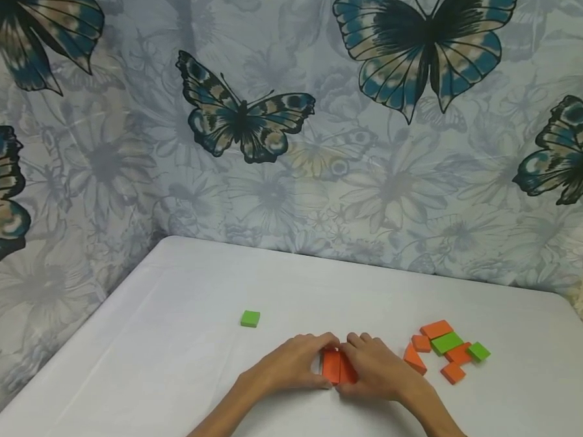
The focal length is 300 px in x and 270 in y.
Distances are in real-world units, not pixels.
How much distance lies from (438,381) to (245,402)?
33.0 cm

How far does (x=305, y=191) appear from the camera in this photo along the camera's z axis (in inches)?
25.91

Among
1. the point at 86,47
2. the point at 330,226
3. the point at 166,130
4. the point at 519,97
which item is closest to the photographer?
the point at 519,97

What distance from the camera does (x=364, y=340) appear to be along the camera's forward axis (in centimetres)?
50.8

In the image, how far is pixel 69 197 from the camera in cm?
53.5

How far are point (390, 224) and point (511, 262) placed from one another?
30.4 cm

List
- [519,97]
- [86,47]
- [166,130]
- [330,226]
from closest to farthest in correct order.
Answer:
[519,97], [86,47], [166,130], [330,226]

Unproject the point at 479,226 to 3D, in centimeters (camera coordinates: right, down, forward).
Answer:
(39.2, 1.9, 59.9)

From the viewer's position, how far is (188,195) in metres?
0.714

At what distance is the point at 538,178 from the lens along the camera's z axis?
1.669ft

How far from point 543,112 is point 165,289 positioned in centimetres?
77.1

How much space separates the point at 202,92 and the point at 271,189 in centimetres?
24.5

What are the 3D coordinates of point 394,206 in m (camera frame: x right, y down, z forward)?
(0.221, -0.030, 0.634)

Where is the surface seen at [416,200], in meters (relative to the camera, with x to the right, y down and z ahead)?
(0.258, -0.042, 0.606)

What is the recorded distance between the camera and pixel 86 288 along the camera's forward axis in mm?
575

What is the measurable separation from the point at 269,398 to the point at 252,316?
0.549 ft

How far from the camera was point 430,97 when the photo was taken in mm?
473

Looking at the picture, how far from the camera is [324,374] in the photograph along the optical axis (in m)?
0.507

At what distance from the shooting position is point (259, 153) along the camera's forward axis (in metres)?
0.620

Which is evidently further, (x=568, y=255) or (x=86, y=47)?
(x=568, y=255)

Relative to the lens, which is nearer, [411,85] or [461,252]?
[411,85]

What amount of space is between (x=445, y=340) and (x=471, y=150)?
0.399m

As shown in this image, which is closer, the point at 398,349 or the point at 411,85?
the point at 411,85
